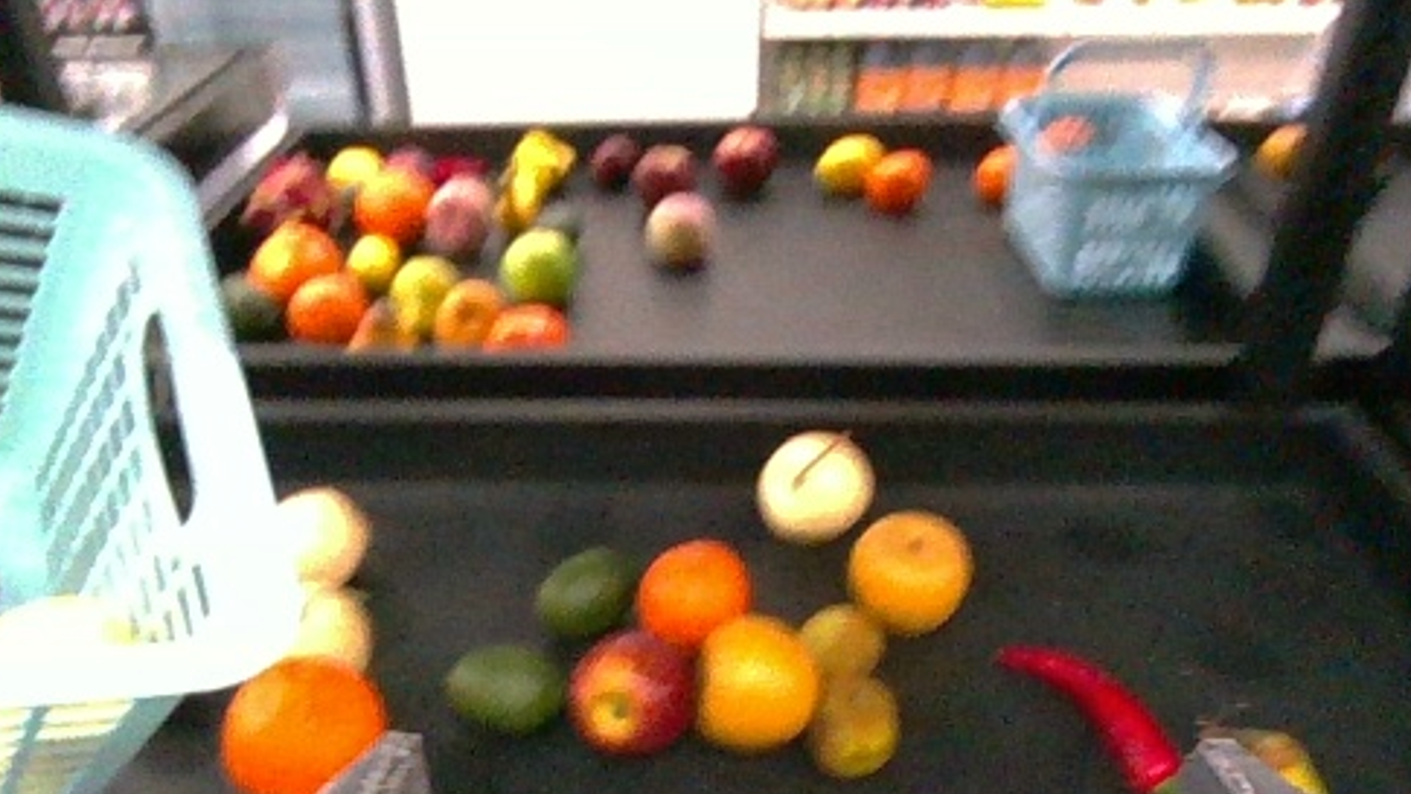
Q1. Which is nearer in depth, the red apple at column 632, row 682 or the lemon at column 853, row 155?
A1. the red apple

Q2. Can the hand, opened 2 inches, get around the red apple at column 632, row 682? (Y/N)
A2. N

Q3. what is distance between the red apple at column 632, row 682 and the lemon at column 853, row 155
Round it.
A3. ~116 centimeters

